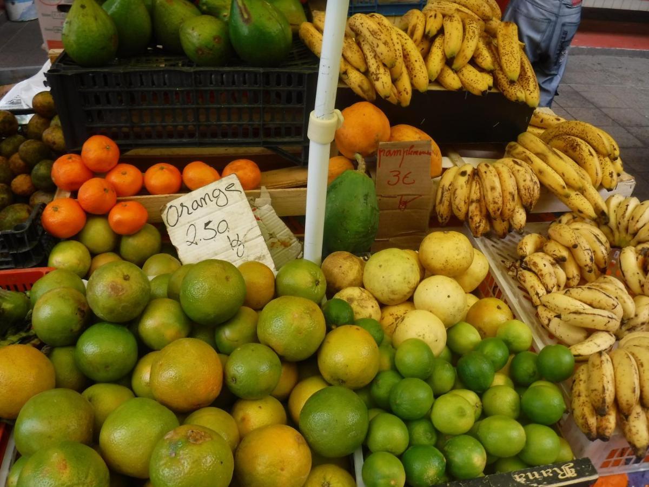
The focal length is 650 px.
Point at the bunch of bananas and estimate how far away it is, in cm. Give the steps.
Pixel: (488, 195)
Opposite edges: (435, 201), (538, 191)
Span in the image = sqrt((538 - 435)^2 + (201 - 191)^2) = 103 px
Physical span: about 19.5 cm
Depth = focal length * physical span / span in the image = 650 * 19.5 / 103 = 123.1 cm
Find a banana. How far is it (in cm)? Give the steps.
Pixel: (583, 403)
Opposite edges: (577, 368), (588, 439)
Span in the image = sqrt((588 - 577)^2 + (439 - 368)^2) = 72 px
Physical span: about 10.1 cm
Depth = focal length * physical span / span in the image = 650 * 10.1 / 72 = 91.2 cm
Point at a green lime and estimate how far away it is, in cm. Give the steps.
Pixel: (501, 435)
Opposite edges: (479, 426), (524, 445)
Span in the image = sqrt((524 - 479)^2 + (445 - 426)^2) = 49 px
Physical span: about 6.4 cm
Depth = focal length * physical span / span in the image = 650 * 6.4 / 49 = 84.9 cm
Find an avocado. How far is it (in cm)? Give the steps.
Pixel: (205, 40)
Opposite edges: (186, 20), (226, 62)
Span in the image = sqrt((226 - 186)^2 + (62 - 20)^2) = 58 px
Physical span: about 9.9 cm
Depth = focal length * physical span / span in the image = 650 * 9.9 / 58 = 110.9 cm
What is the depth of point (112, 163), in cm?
113.2
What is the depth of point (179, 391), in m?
0.80
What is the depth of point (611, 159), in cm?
135.2
